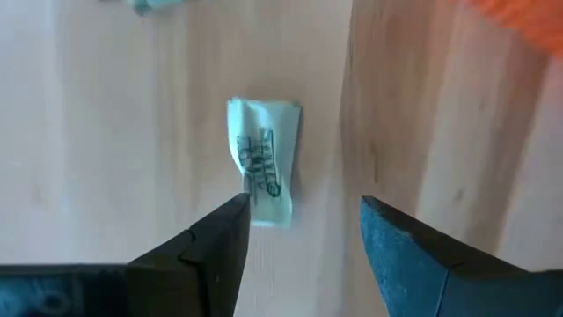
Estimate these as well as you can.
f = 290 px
Operator: Please tell me the depth of the single sachet at pixel 267,211 as seen from the camera.
Robot: 142 millimeters
Operator: What's the range from the camera to the spot at pixel 85,242?
Robot: 158 millimeters
Operator: Where along the depth axis is the spot at pixel 30,109, counting from the camera?
Robot: 143 millimeters
Operator: What is the depth separation between the spot at pixel 493,259 and the spot at pixel 528,158, the farther of the two?
Robot: 73 millimeters
Operator: Is the spot at pixel 466,257 located more distant from the camera compared to the spot at pixel 541,61?
Robot: No
Operator: How far does the spot at pixel 214,195 lie from the point of view of this shot?
Robot: 148 millimeters
